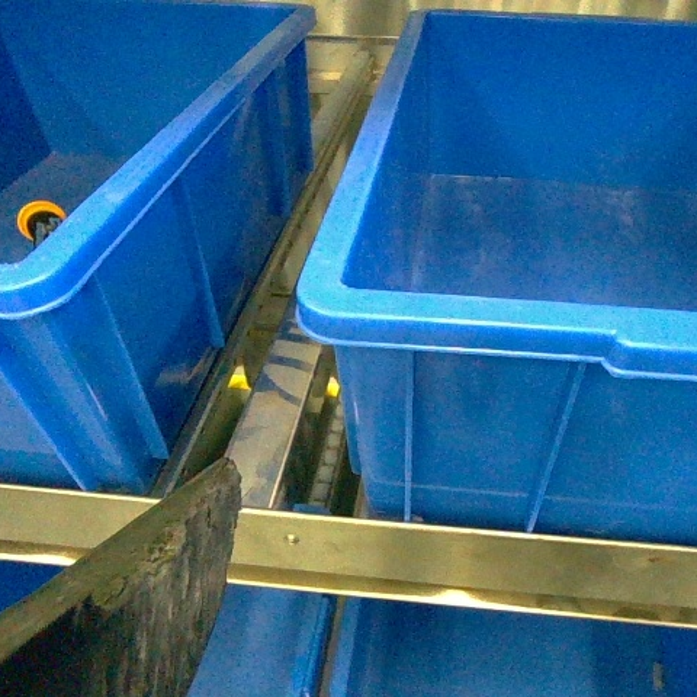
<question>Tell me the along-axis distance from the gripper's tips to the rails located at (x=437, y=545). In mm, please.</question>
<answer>roughly 133 mm</answer>
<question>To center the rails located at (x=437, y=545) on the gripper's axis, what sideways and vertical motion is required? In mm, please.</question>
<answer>left by 1 mm and down by 165 mm</answer>
